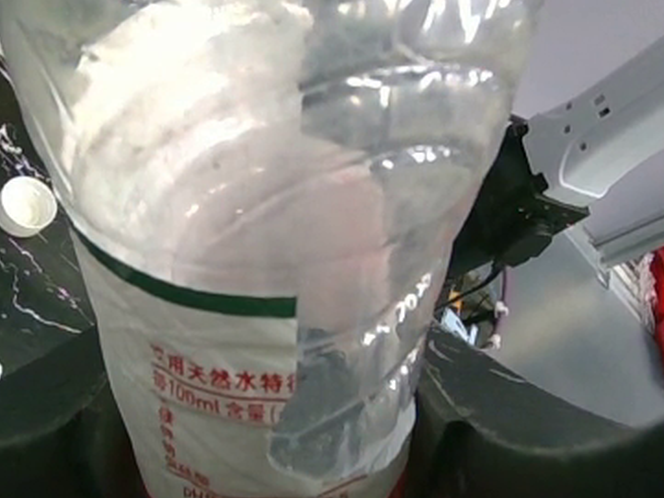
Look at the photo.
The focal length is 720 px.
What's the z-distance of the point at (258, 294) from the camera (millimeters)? 63 mm
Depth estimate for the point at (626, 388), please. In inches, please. 32.4 in
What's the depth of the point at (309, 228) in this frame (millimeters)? 61 mm
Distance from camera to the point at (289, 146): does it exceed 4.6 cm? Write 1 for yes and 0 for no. 1
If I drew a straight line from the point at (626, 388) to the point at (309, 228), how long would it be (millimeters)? 842 mm
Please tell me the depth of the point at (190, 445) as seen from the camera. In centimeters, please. 7.6 cm
